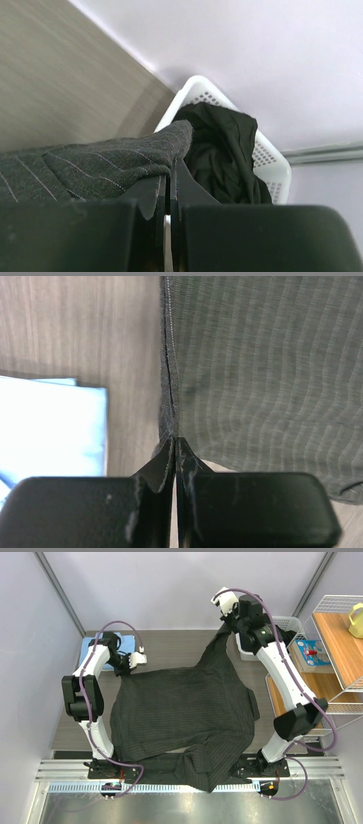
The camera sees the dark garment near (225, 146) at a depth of 50.3 cm.
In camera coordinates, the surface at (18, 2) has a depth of 43.3 cm.
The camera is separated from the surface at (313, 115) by 51.2 cm.
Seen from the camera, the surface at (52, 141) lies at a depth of 43.0 cm.
